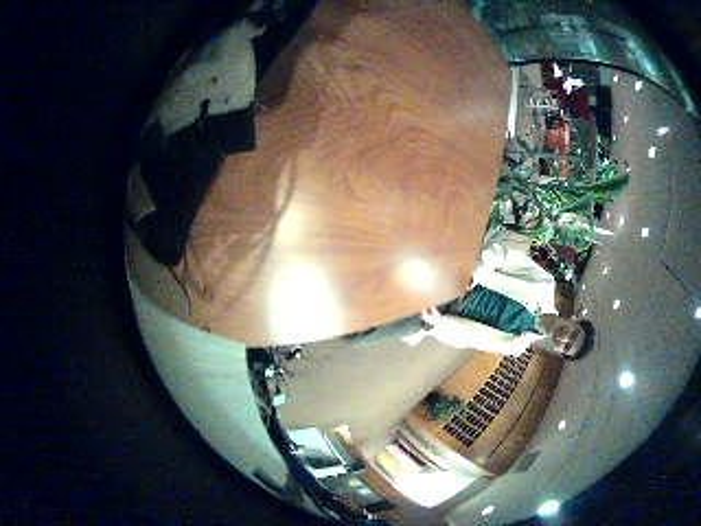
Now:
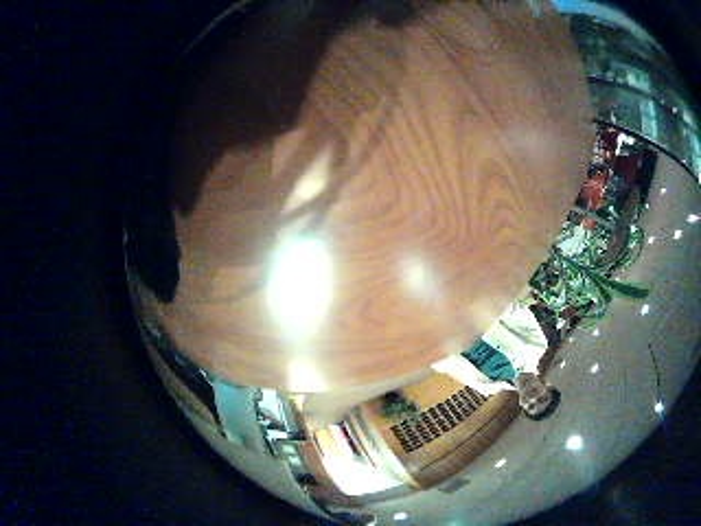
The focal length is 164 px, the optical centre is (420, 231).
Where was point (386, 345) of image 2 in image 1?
[322, 237]
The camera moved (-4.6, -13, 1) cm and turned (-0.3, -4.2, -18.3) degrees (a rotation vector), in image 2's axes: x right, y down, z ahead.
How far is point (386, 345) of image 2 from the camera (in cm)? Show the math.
Same point in image 1: (322, 237)
Lens distortion: too large to triangulate
Estimated depth ≈ 13.5 cm
